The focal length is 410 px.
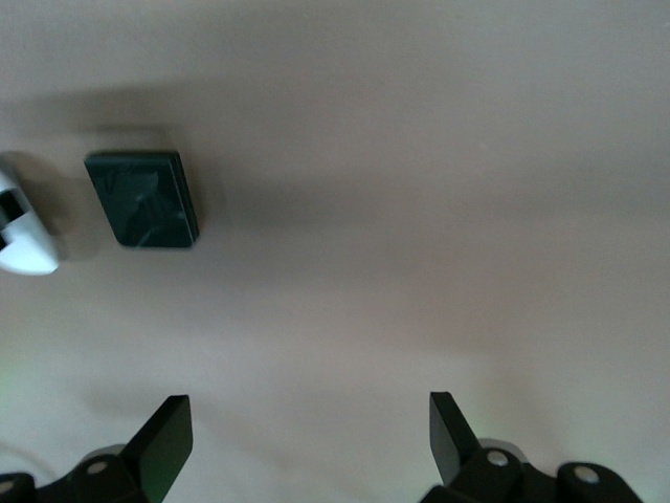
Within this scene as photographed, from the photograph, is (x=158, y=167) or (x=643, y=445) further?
(x=643, y=445)

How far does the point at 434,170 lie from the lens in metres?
0.289

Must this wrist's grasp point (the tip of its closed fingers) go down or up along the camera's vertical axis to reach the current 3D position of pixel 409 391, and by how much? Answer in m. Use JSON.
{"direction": "down", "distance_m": 0.087}

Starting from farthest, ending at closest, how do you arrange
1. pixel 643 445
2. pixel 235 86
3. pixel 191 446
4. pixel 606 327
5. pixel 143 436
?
pixel 643 445 → pixel 606 327 → pixel 235 86 → pixel 191 446 → pixel 143 436

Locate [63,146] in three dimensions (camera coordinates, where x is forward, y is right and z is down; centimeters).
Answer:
(31.7, -21.7, -8.5)

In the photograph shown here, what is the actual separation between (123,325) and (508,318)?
0.387 m

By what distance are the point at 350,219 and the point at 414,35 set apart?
0.136 meters

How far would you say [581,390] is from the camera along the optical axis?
39.6 centimetres

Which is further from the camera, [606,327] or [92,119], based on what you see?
[606,327]

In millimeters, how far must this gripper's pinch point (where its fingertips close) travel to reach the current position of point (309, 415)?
342

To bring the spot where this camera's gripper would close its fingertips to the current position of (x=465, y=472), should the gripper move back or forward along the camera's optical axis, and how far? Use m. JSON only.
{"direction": "back", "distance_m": 0.063}

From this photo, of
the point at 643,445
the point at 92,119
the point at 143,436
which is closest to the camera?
the point at 143,436

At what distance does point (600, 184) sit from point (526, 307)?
0.387ft

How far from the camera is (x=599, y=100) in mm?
250

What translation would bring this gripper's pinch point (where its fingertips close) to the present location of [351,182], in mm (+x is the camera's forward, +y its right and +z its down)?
(140, 21, -112)

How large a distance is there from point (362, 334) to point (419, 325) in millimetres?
55

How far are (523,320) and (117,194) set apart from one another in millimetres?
353

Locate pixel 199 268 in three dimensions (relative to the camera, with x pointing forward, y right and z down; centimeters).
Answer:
(37.1, -12.7, 1.4)

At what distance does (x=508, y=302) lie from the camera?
0.347 metres

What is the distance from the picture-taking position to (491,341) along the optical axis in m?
0.375

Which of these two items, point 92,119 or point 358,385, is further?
point 358,385

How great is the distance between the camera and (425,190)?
0.299m

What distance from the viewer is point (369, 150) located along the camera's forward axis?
0.943 ft

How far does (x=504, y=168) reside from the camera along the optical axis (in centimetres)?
28.2

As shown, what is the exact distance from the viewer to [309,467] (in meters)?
0.548

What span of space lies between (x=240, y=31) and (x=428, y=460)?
0.498 m

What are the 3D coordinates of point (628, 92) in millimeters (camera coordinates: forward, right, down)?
(246, 178, -98)
